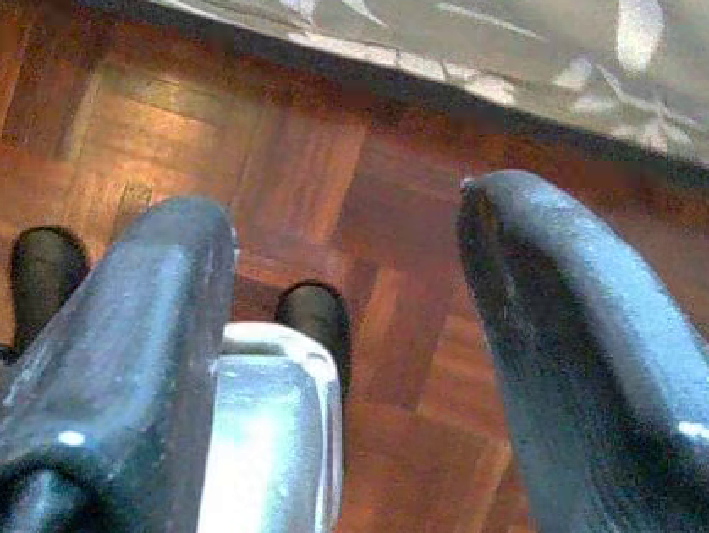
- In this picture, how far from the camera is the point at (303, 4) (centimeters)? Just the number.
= 41.2
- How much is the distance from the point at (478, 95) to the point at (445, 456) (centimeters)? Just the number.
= 36.4
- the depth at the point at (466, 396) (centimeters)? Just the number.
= 69.3
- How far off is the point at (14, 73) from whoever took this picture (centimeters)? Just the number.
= 63.3
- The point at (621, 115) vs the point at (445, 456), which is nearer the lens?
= point at (621, 115)
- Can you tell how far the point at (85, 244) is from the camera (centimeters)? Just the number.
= 65.6
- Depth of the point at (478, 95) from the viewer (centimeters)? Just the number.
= 59.0
